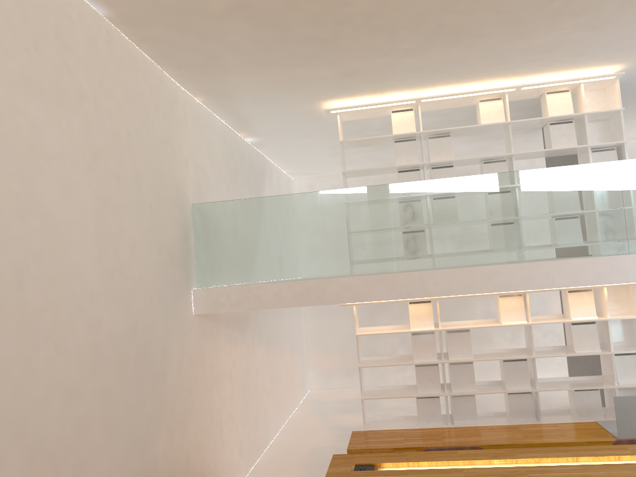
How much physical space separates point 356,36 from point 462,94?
1.79m

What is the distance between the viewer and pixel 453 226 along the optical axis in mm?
4641

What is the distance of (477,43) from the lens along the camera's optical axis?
15.0 feet

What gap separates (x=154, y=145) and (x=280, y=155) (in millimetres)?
3946

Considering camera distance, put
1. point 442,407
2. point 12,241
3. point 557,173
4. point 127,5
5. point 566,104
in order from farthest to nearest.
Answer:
point 442,407 → point 566,104 → point 557,173 → point 127,5 → point 12,241

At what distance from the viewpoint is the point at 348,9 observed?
12.9 ft

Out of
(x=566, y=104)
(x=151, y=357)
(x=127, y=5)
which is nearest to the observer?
(x=127, y=5)

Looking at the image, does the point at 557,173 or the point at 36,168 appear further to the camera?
the point at 557,173

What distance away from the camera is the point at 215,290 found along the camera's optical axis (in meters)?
4.81

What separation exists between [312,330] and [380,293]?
5618mm

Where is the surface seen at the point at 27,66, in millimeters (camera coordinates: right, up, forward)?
(-1514, 897, 2866)

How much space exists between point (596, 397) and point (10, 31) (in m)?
5.74

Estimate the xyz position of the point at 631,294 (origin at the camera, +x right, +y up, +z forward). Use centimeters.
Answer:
(322, -58, 566)

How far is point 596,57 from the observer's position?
5.12 meters

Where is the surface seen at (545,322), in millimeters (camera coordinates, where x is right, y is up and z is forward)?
(2263, -837, 5476)

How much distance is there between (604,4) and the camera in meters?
4.10

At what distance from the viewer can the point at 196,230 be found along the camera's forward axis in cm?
497

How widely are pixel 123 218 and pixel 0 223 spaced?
3.88 ft

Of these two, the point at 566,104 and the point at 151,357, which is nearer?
the point at 151,357

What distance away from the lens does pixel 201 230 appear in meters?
4.97

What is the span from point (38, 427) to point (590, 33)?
15.9 ft

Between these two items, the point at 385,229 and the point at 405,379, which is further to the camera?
the point at 405,379

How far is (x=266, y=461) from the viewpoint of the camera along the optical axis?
633cm
